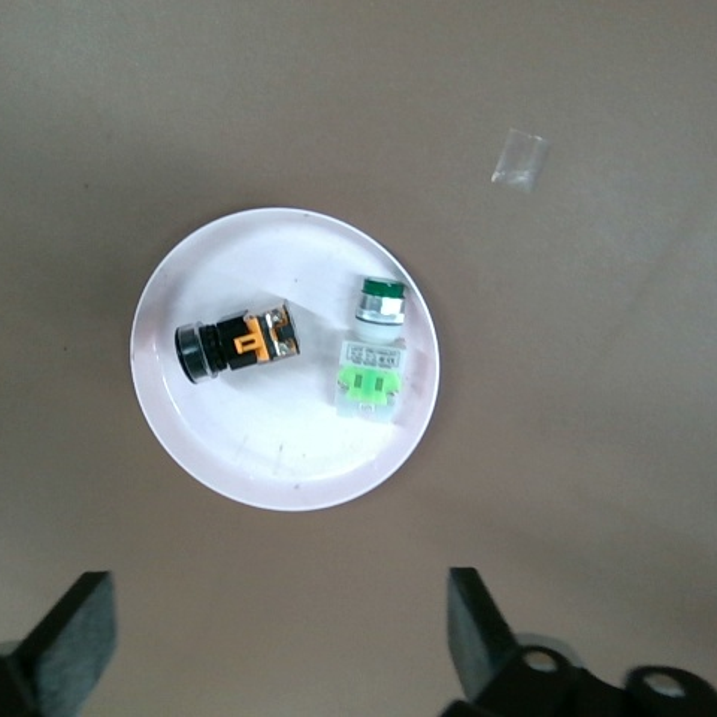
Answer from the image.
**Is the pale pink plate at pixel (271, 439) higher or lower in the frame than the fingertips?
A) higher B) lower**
A) higher

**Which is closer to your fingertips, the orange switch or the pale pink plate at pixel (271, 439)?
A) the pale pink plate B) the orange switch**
B) the orange switch

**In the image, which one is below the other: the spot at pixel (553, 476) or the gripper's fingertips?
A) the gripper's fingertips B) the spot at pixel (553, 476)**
A) the gripper's fingertips

